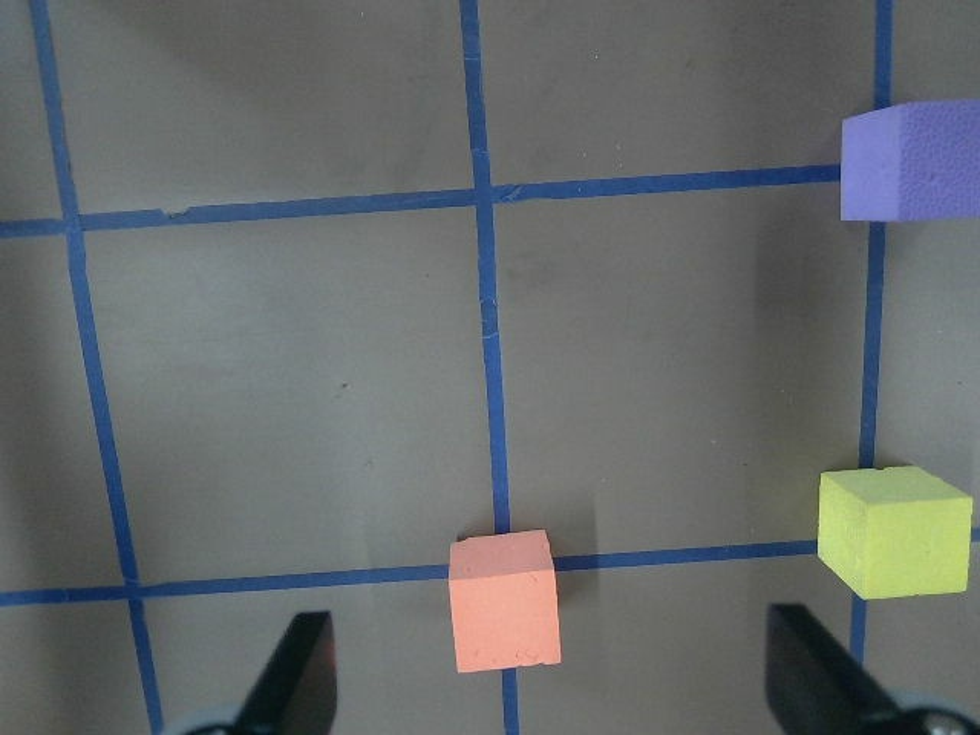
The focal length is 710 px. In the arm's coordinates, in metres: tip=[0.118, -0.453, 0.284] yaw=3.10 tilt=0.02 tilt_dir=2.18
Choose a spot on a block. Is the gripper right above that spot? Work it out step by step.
Block: pixel (893, 536)
Going straight down, the gripper lands at: (506, 400)
Error right in the image ≈ 0.217 m
Error up in the image ≈ -0.074 m
Image right, in the arm's axes = (cos(yaw), sin(yaw)) = (cos(3.10), sin(3.10)) = (-0.999, 0.042)
Image up, in the arm's axes = (-sin(yaw), cos(yaw)) = (-0.042, -0.999)
Move = error right · image right + error up · image up = 0.217 · (-0.999, 0.042) + (-0.074) · (-0.042, -0.999) = (-0.214, 0.083) m
Target = tip + move = (0.118, -0.453) + (-0.214, 0.083) = (-0.096, -0.370) m
Length of the move = √((-0.214)² + 0.083²) = 0.230 m
Lined up (within 0.02 m)? 0.230 ≥ 0.02, so no
